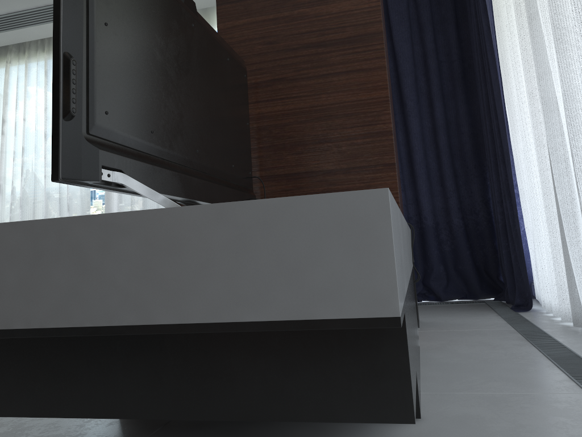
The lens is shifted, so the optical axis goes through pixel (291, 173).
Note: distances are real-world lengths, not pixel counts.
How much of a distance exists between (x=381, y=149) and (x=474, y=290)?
1.87m

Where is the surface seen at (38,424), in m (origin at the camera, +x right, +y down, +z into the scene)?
(-0.69, 0.68, 1.36)

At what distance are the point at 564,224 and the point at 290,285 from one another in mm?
1856

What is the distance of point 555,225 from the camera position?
2.41 metres

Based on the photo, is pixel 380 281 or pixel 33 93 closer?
pixel 380 281

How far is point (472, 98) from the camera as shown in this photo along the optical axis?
12.4ft

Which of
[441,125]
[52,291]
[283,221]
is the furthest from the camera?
[441,125]

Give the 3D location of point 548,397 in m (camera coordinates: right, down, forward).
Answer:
(0.68, 0.59, 1.32)

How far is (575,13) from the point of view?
73.4 inches

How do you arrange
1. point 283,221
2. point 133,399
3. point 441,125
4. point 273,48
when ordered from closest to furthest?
point 283,221
point 133,399
point 273,48
point 441,125

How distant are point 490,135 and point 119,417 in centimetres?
294

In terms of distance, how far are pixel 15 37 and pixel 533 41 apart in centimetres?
443

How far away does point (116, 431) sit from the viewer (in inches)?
50.0

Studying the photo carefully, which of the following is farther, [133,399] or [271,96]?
[271,96]

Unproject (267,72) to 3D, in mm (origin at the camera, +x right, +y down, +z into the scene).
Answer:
(-108, -476, 2366)

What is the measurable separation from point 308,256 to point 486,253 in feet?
10.4

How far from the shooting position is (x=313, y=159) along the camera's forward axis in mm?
2255

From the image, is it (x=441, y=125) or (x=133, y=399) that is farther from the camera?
(x=441, y=125)

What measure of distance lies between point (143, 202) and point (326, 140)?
2495 mm

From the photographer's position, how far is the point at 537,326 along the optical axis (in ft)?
7.78

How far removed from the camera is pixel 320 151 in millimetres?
2252

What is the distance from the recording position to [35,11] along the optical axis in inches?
166

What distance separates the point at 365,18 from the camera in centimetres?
228
